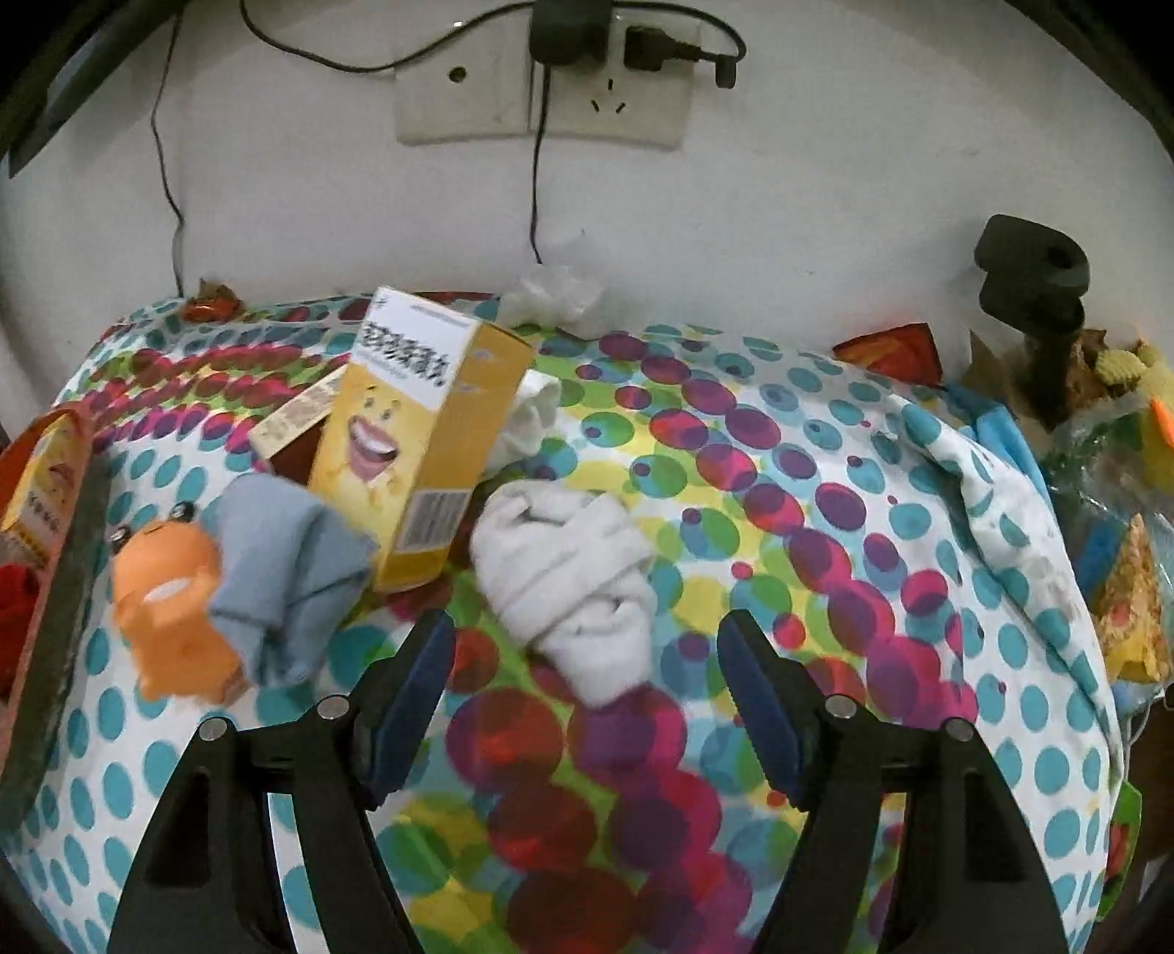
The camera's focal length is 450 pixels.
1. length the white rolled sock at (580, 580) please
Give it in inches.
2.9
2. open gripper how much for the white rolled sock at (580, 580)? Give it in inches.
1.9
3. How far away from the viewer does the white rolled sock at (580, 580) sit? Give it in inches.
4.7
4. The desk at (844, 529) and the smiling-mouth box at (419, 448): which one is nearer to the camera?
smiling-mouth box
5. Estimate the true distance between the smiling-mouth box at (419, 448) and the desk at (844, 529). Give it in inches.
6.8
